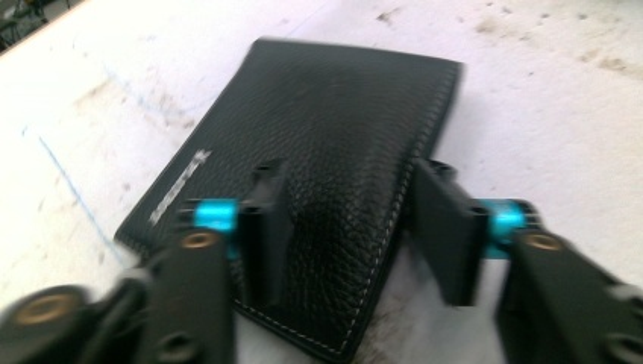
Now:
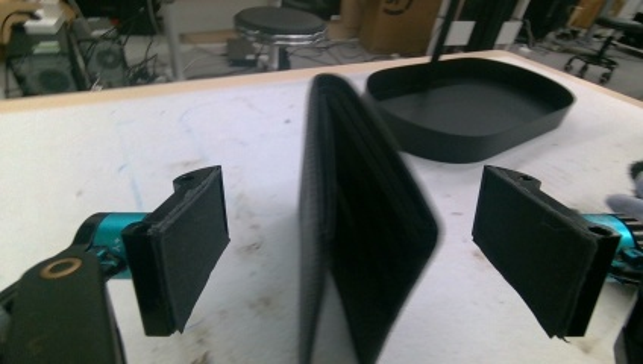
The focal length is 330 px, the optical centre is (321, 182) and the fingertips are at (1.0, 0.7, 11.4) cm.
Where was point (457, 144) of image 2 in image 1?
out of view
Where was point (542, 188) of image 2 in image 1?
out of view
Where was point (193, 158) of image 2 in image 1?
[99, 82]
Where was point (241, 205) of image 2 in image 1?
[168, 108]
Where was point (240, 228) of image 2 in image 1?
[172, 133]
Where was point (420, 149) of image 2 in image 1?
out of view
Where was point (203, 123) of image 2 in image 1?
[99, 38]
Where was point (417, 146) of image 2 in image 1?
out of view
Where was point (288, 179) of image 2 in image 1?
[216, 51]
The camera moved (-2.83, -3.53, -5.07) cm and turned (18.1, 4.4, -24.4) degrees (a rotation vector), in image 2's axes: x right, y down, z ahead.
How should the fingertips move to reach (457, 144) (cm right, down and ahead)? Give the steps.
Match in image 1: out of view, so can't triangulate
Estimated depth ≈ 29.1 cm
Right of the camera = (x − centre x) × depth ÷ focal length = (457 − 321) × 29.1 ÷ 330 = 12.0 cm
Down from the camera = (y − centre y) × depth ÷ focal length = (144 − 182) × 29.1 ÷ 330 = -3.4 cm
From the fingertips = (right, down, depth) − fingertips = (12.0, -3.4, 29.1) − (1.0, 0.7, 11.4) = (11.0, -4.1, 17.7) cm
Between the fingers? no
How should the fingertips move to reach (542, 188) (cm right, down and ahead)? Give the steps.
Match in image 1: out of view, so can't triangulate
Estimated depth ≈ 29.0 cm
Right of the camera ≈ 19.6 cm
Down from the camera ≈ 0.6 cm
From the fingertips = (right, down, depth) − fingertips = (19.6, 0.6, 29.0) − (1.0, 0.7, 11.4) = (18.6, -0.1, 17.6) cm
Between the fingers? no
